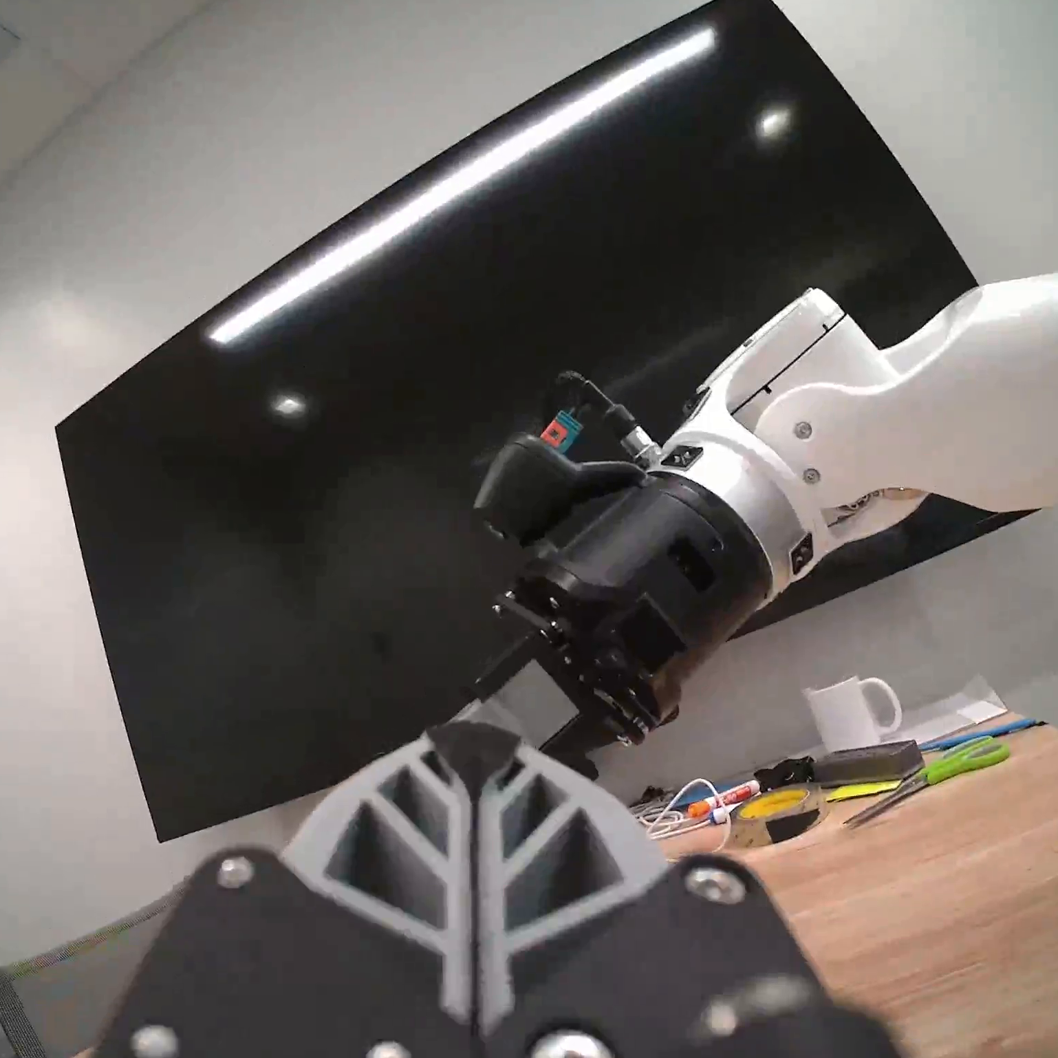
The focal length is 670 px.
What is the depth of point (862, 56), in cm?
98.3
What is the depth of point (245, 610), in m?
1.198
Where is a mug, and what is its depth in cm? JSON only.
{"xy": [844, 719], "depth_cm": 85.9}
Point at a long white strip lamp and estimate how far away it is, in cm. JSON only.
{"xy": [636, 75], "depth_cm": 100.7}
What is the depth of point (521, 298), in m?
1.050
